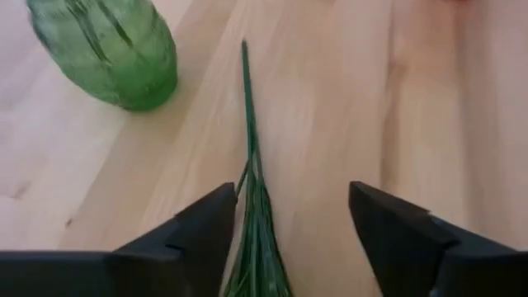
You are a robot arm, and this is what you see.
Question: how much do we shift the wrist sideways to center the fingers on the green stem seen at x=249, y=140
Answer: 2.2 centimeters left or so.

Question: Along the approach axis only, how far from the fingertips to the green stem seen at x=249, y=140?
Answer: 8.7 centimeters.

